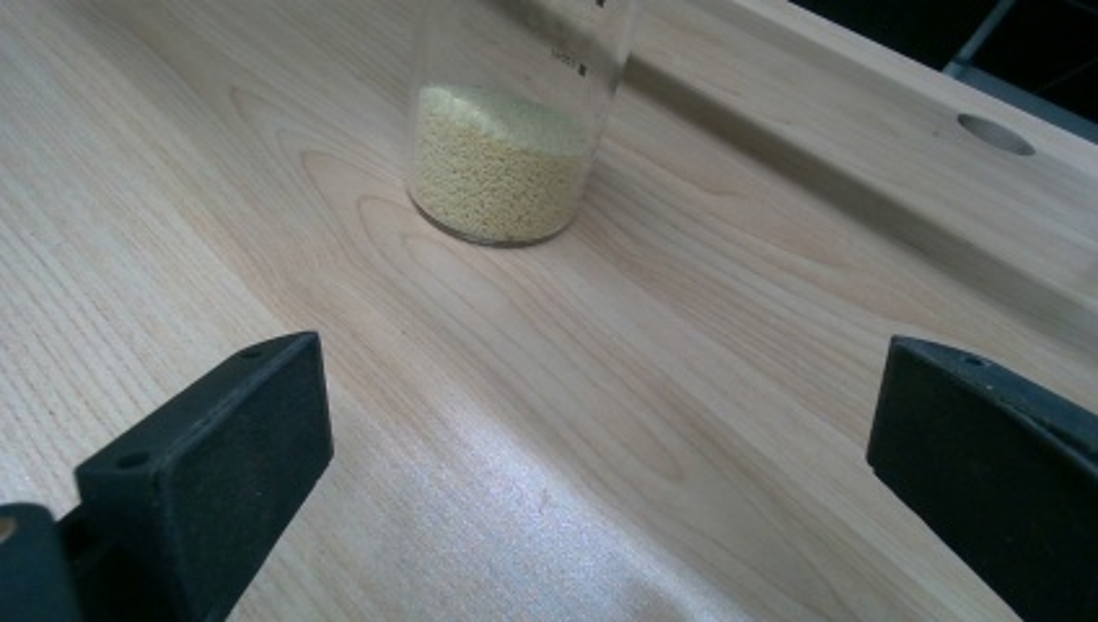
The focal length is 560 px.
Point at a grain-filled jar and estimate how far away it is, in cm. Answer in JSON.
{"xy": [519, 58], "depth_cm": 13.4}
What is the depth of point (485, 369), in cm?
14.2
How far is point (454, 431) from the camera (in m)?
0.128
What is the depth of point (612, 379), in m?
0.148
